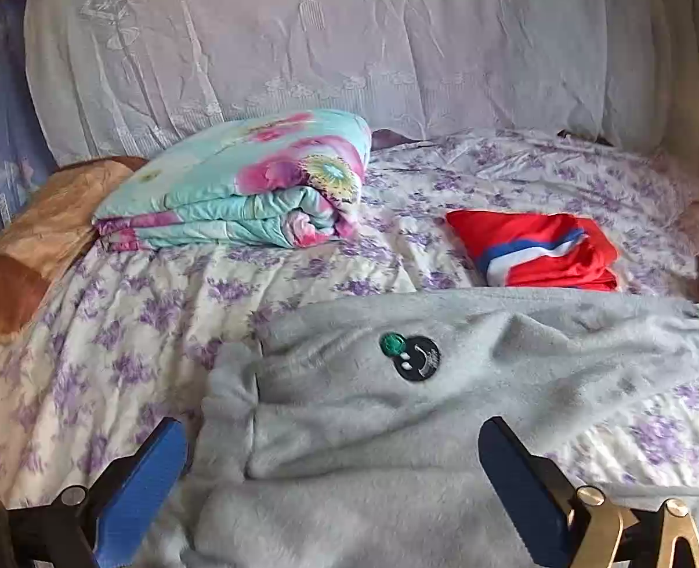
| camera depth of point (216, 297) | 15 in |
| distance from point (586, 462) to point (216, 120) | 37 in |
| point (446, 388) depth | 10 in |
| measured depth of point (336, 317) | 11 in |
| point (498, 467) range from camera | 3 in |
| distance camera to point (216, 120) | 31 in |
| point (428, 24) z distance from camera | 25 in |
